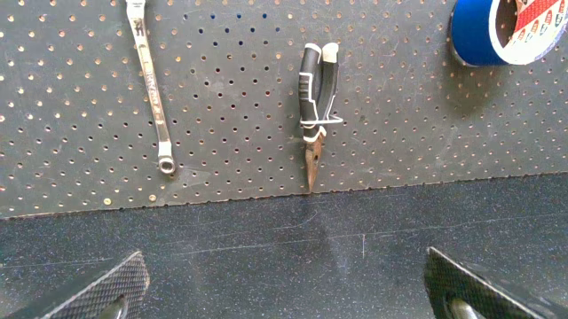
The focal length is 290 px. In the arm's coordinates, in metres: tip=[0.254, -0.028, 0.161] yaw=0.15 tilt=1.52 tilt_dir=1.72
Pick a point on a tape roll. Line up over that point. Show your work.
Tape roll: pixel (508, 31)
Spot straight below the gripper: below the image
Gap right in the image ~ 0.242 m
Gap up in the image ~ 0.305 m
Image right, in the arm's axes = (cos(yaw), sin(yaw)) = (cos(0.15), sin(0.15)) = (0.989, 0.149)
Image up, in the arm's axes = (-sin(yaw), cos(yaw)) = (-0.149, 0.989)
Move = gap right * image right + gap up * image up = 0.242 * (0.989, 0.149) + 0.305 * (-0.149, 0.989) = (0.194, 0.338) m
Goal = tip + move = (0.254, -0.028) + (0.194, 0.338) = (0.448, 0.310) m
Distance to move = sqrt(0.194**2 + 0.338**2) = 0.390 m
Already lined up (within 0.02 m)? 0.390 >= 0.02, so no
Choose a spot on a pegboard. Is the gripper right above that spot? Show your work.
Pegboard: pixel (448, 122)
Spot straight below the gripper: below the image
Gap right in the image ~ 0.198 m
Gap up in the image ~ 0.284 m
Image right, in the arm's axes = (cos(yaw), sin(yaw)) = (cos(0.15), sin(0.15)) = (0.989, 0.149)
Image up, in the arm's axes = (-sin(yaw), cos(yaw)) = (-0.149, 0.989)
Move = gap right * image right + gap up * image up = 0.198 * (0.989, 0.149) + 0.284 * (-0.149, 0.989) = (0.154, 0.310) m
Goal = tip + move = (0.254, -0.028) + (0.154, 0.310) = (0.408, 0.282) m
Distance to move = sqrt(0.154**2 + 0.310**2) = 0.346 m
Lined up (within 0.02 m)? 0.346 >= 0.02, so no
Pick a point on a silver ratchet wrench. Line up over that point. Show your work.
Silver ratchet wrench: pixel (166, 158)
Spot straight below the gripper: below the image
Gap right in the image ~ -0.135 m
Gap up in the image ~ 0.202 m
Image right, in the arm's axes = (cos(yaw), sin(yaw)) = (cos(0.15), sin(0.15)) = (0.989, 0.149)
Image up, in the arm's axes = (-sin(yaw), cos(yaw)) = (-0.149, 0.989)
Move = gap right * image right + gap up * image up = -0.135 * (0.989, 0.149) + 0.202 * (-0.149, 0.989) = (-0.164, 0.180) m
Goal = tip + move = (0.254, -0.028) + (-0.164, 0.180) = (0.090, 0.152) m
Distance to move = sqrt((-0.164)**2 + 0.180**2) = 0.244 m
Already lined up (within 0.02 m)? 0.244 >= 0.02, so no
